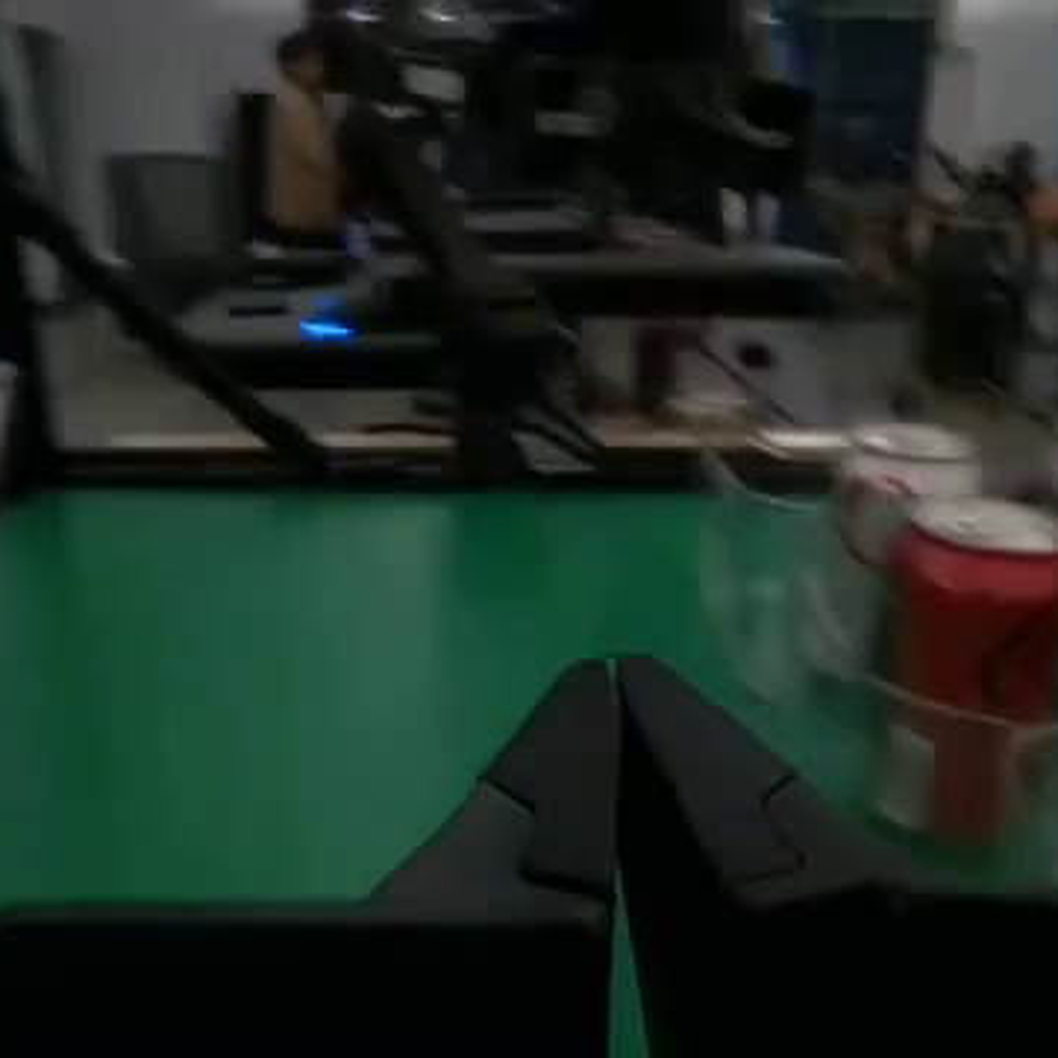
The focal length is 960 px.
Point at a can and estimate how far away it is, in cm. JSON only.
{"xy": [988, 562], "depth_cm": 32.4}
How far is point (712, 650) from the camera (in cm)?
52.0
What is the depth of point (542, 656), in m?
0.512
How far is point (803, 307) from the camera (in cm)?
107.8
